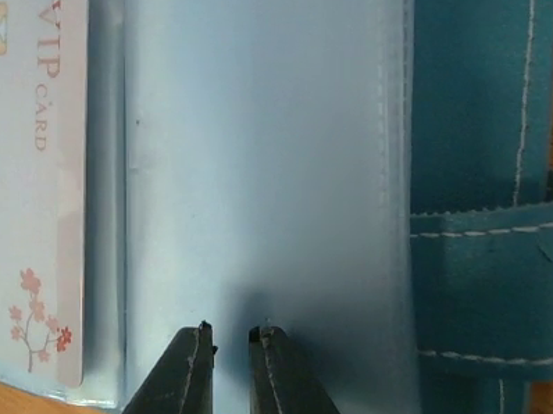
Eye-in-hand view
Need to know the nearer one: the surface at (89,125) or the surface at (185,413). the surface at (185,413)
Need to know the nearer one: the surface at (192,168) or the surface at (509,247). the surface at (509,247)
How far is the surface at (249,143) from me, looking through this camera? 8.7 centimetres
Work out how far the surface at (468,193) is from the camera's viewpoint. 7.9 centimetres
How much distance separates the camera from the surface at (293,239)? 8.6 centimetres
